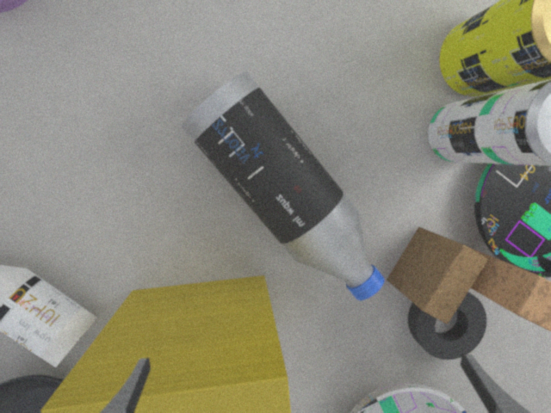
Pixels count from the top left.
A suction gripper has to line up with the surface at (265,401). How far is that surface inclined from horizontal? About 0 degrees
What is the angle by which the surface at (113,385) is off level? About 90 degrees
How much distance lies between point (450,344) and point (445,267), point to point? About 112 millimetres
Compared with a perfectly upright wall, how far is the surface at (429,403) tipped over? About 43 degrees
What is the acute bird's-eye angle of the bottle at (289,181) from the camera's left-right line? About 50 degrees
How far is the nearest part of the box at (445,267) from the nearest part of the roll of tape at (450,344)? About 11 millimetres
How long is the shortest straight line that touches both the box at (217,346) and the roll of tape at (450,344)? About 133 millimetres
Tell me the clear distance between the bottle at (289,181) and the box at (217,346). About 32 millimetres
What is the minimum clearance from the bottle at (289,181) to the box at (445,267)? About 20 millimetres
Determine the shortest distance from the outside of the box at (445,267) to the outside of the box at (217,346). About 114 millimetres
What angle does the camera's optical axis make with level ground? About 81 degrees
